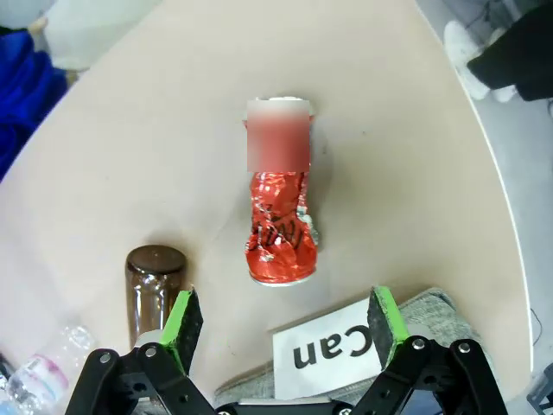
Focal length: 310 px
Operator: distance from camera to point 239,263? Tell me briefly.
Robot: I'd say 0.269 metres.
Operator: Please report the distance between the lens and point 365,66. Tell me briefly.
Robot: It's roughly 0.214 metres from the lens.
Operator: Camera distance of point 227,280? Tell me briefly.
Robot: Roughly 0.275 metres from the viewpoint.
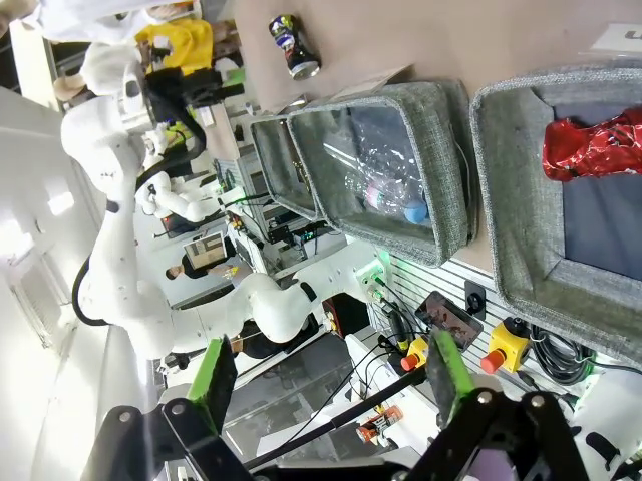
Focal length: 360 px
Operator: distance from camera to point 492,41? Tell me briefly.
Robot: I'd say 0.302 metres.
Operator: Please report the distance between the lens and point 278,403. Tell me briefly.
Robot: It's roughly 4.301 metres from the lens.
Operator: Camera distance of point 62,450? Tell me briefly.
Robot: Roughly 1.637 metres from the viewpoint.
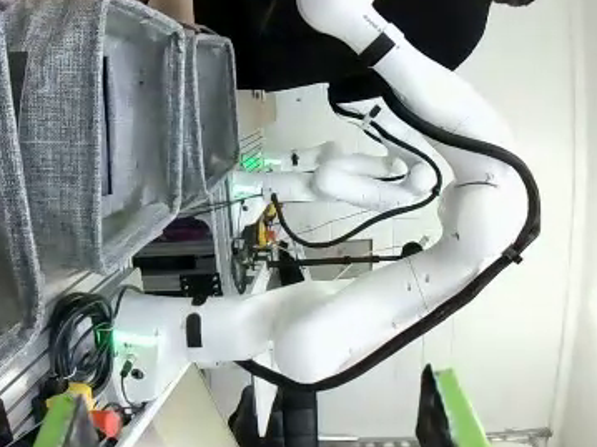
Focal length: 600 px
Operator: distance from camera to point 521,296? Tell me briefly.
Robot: I'd say 4.034 metres.
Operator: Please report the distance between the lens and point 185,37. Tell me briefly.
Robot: It's roughly 0.667 metres from the lens.
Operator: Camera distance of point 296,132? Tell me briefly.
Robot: Roughly 3.859 metres from the viewpoint.
